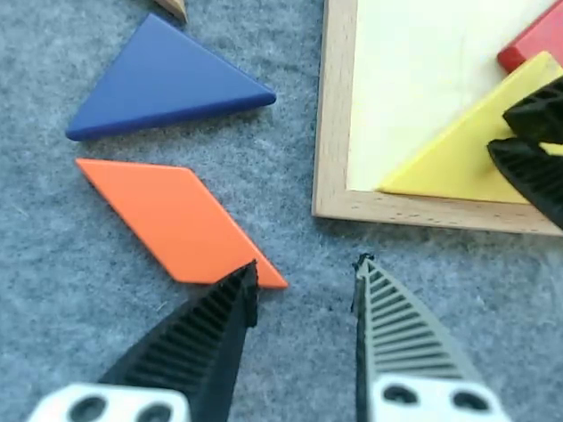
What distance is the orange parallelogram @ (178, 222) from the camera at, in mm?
122 mm.
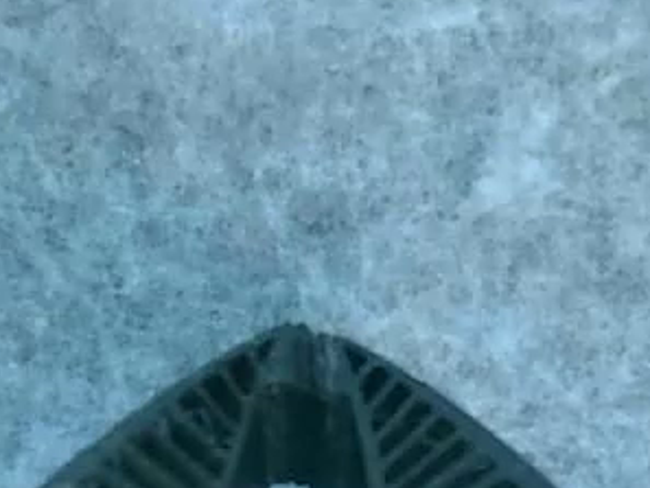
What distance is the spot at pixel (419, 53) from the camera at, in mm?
136 mm.
